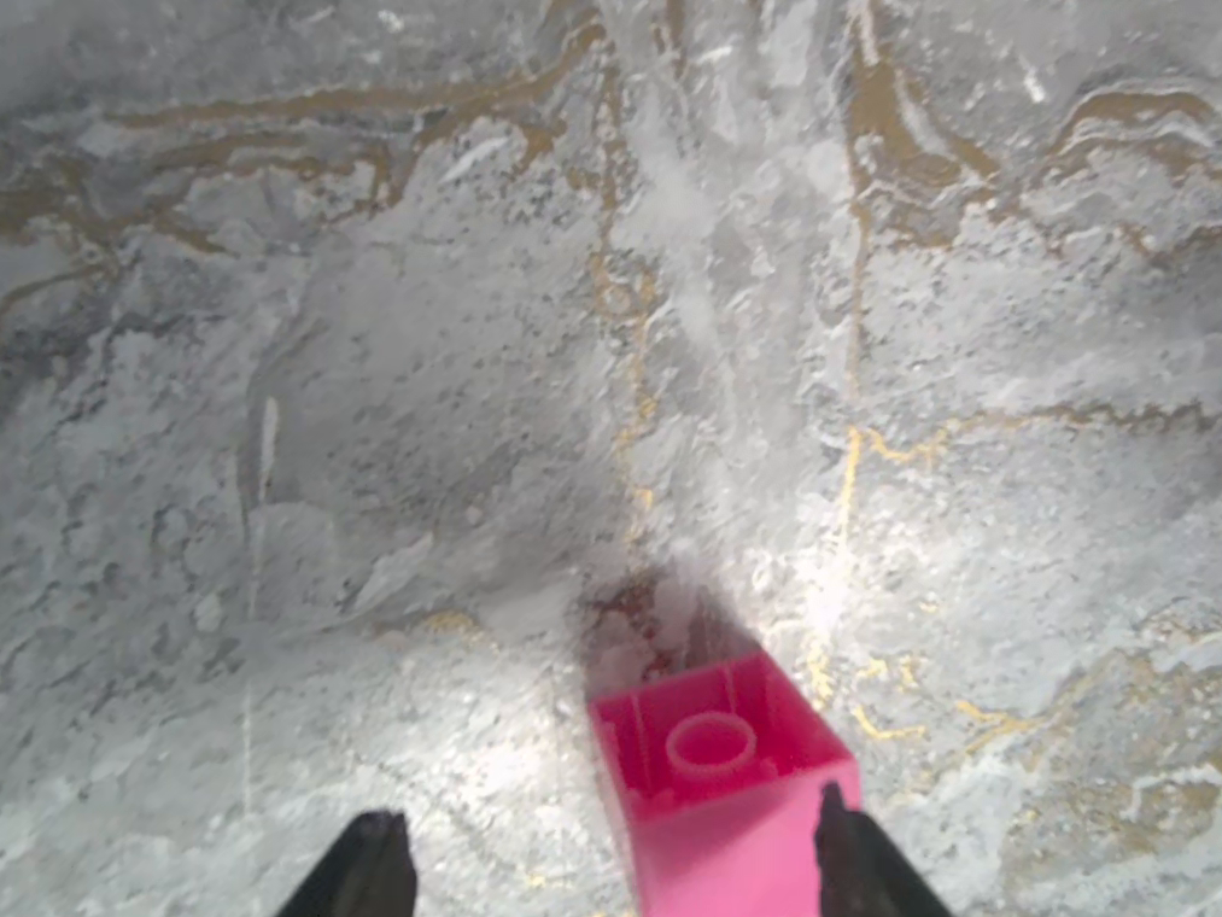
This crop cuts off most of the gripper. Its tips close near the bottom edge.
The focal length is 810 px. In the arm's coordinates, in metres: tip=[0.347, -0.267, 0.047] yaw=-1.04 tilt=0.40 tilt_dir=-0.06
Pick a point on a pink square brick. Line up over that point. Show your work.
Pink square brick: pixel (719, 751)
Where the gripper would land: (571, 721)
Offset right in the picture ≈ 0.019 m
Offset up in the picture ≈ 0.002 m
Picture right, in the arm's axes = (cos(yaw), sin(yaw)) = (cos(-1.04), sin(-1.04)) = (0.506, -0.862)
Picture up, in the arm's axes = (-sin(yaw), cos(yaw)) = (0.862, 0.506)
Move = offset right × picture right + offset up × picture up = 0.019 × (0.506, -0.862) + 0.002 × (0.862, 0.506) = (0.011, -0.015) m
Target = tip + move = (0.347, -0.267) + (0.011, -0.015) = (0.358, -0.282) m
Distance to move = √(0.011² + (-0.015)²) = 0.019 m
Already lined up (within 0.02 m)? 0.019 < 0.02, so yes
